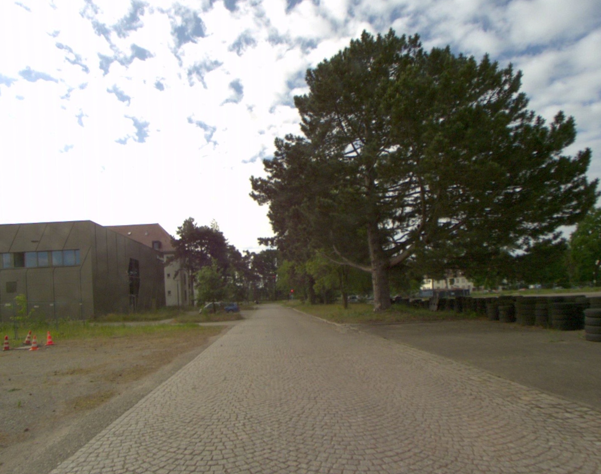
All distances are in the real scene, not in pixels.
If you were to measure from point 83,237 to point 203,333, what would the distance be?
955 inches

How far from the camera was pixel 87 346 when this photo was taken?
14223mm

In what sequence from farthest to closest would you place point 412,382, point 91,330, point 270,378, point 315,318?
point 315,318, point 91,330, point 270,378, point 412,382

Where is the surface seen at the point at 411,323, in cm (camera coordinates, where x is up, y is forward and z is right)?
(-443, 1953, 555)

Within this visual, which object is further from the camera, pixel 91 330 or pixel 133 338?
pixel 91 330

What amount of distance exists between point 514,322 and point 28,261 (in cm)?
4364

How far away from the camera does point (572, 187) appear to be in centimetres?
1870

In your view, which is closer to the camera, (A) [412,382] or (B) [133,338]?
(A) [412,382]

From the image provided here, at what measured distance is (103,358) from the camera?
1108 centimetres

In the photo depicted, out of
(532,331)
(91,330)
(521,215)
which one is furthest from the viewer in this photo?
(91,330)

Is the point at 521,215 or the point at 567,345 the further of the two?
the point at 521,215

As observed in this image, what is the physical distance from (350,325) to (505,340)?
8.35 m

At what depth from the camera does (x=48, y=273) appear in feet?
117

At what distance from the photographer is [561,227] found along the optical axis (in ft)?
59.7

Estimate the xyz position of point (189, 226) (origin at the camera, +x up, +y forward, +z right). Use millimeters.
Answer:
(1796, 71859, -21261)

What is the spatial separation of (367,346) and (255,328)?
33.0ft

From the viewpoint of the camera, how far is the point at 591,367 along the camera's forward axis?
26.1 ft

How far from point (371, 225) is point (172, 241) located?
186ft

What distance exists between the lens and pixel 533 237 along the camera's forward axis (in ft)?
60.2

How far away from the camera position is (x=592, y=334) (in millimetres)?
10111

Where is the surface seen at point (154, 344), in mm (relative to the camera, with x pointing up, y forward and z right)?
(-4341, 14561, -5990)

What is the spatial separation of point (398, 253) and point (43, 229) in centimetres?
3426

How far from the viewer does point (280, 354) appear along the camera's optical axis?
11237 millimetres
